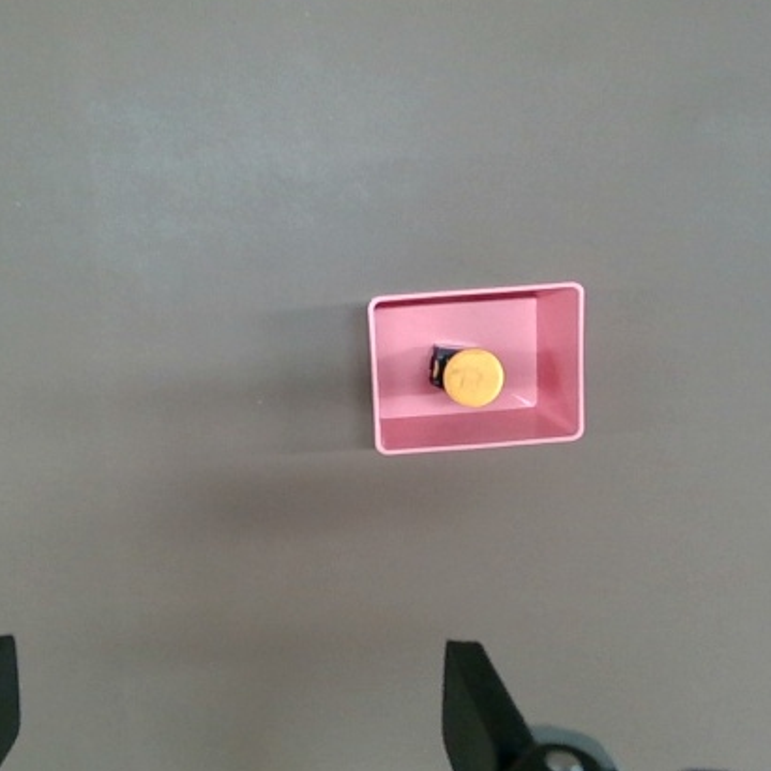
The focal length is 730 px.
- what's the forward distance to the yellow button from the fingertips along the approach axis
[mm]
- 320 mm
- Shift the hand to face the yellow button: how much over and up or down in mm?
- 139 mm right, 37 mm up
